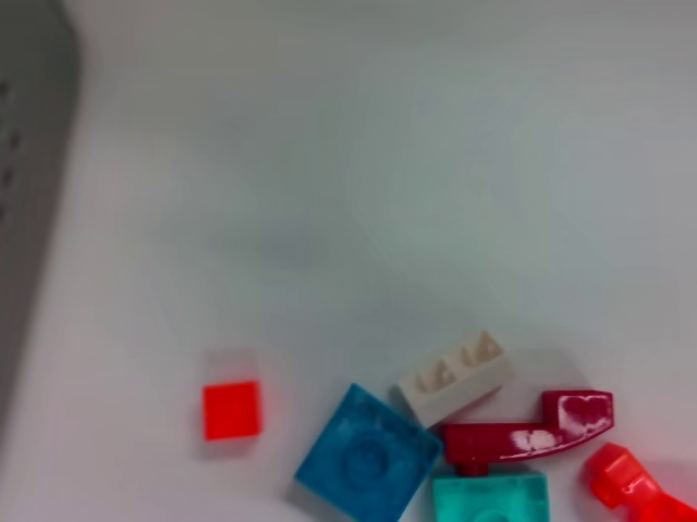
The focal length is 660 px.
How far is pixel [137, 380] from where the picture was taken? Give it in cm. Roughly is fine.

Approximately 21 centimetres.

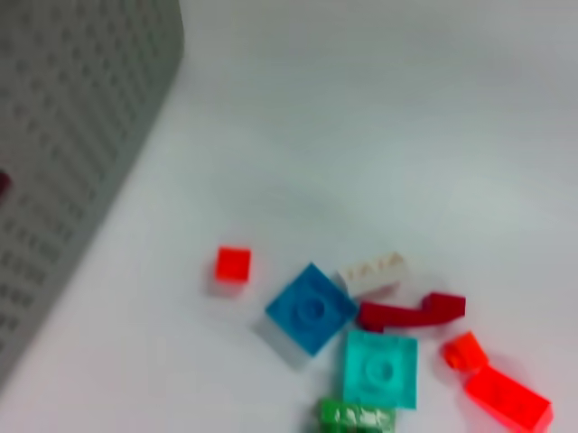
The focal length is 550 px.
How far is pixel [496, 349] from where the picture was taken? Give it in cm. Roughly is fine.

Approximately 26 centimetres.

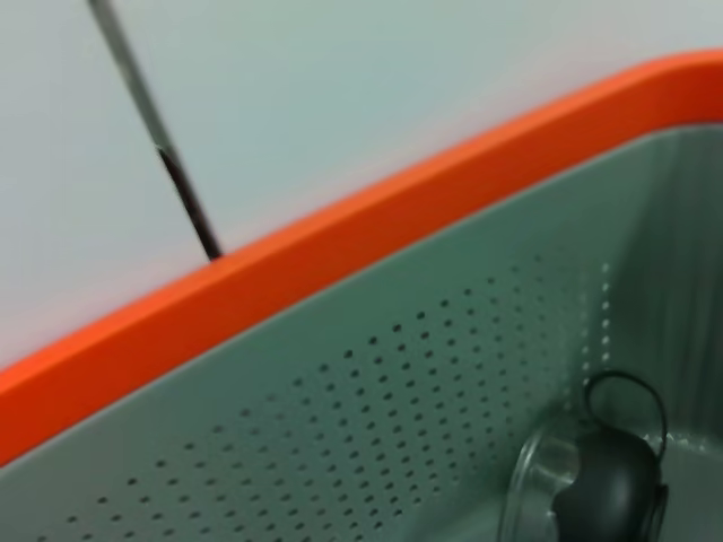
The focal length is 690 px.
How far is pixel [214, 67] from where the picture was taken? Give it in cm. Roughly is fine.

Approximately 18 centimetres.

